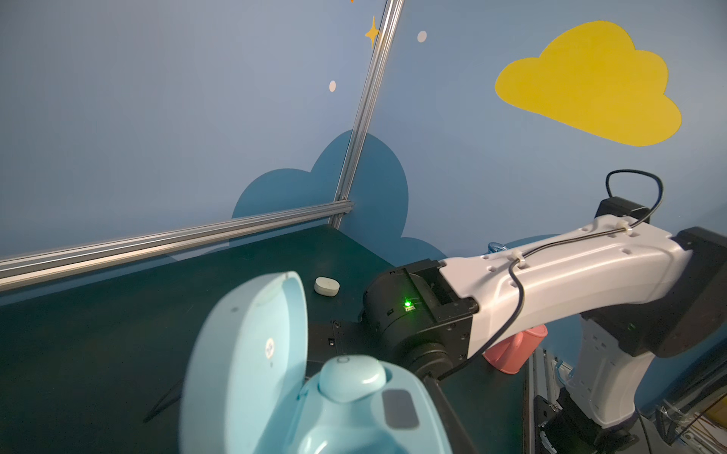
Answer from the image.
[INFO] more remote of the spot at pixel <421, 59> and the spot at pixel <236, 390>: The spot at pixel <421, 59>.
[INFO] farther from viewpoint the spot at pixel <99, 280> vs the spot at pixel <97, 35>: The spot at pixel <99, 280>.
[INFO] camera depth of the spot at pixel <147, 106>: 16 inches.
[INFO] farther from camera (the spot at pixel <614, 406> vs the spot at pixel <212, 281>): The spot at pixel <212, 281>.
